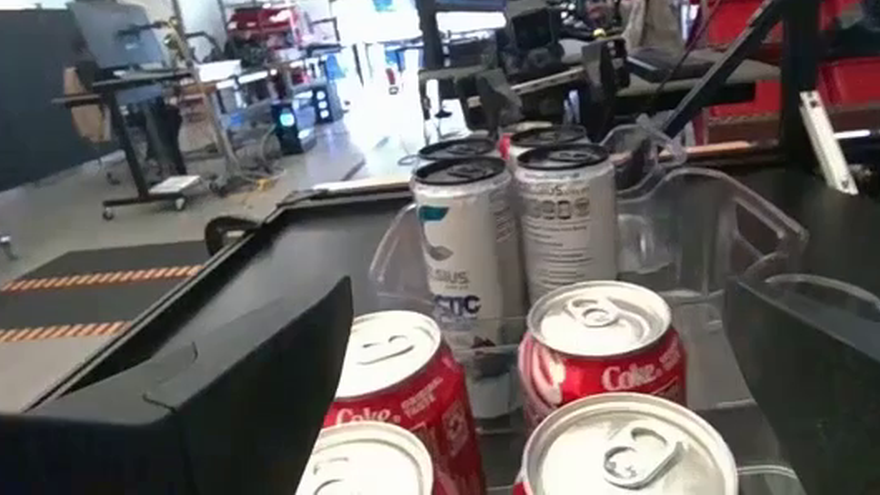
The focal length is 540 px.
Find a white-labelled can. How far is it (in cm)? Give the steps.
Pixel: (565, 173)
Opposite edges: (522, 226), (616, 215)
Size in pixels = √((616 - 522)² + (226 - 215)²) = 95 px
Real size ≈ 5.3 cm
Depth = focal length × real size / size in pixels = 540 × 5.3 / 95 = 30.1 cm
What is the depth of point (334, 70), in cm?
550.6
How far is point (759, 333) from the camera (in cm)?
9.6
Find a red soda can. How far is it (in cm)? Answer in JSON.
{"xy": [361, 447], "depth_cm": 15.5}
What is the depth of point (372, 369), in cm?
19.1
